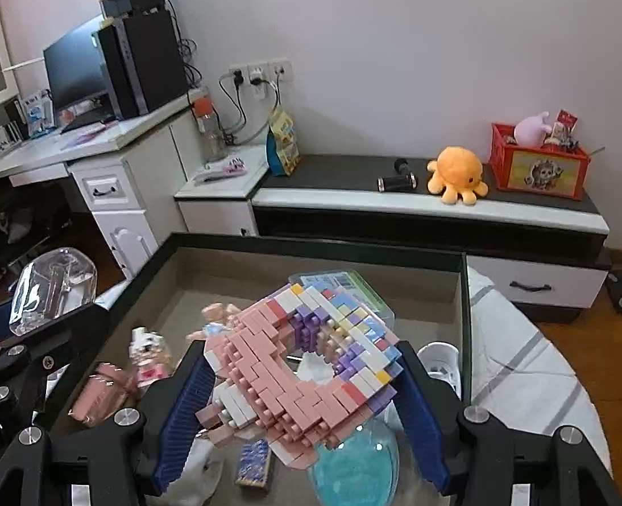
viewer distance to the spot at column 539, row 238: 915 millimeters.
Euclidean the spot at column 557, row 202–the spot at column 137, row 109: 1453 millimeters.
the spot at column 115, row 231 to the spot at column 256, row 159 dist: 596 millimeters.
the spot at column 256, row 159 depth estimate: 1273 millimeters.
range to the spot at column 557, row 202: 931 millimeters.
closer: the spot at column 511, row 31 or the spot at column 382, row 399: The spot at column 382, row 399.
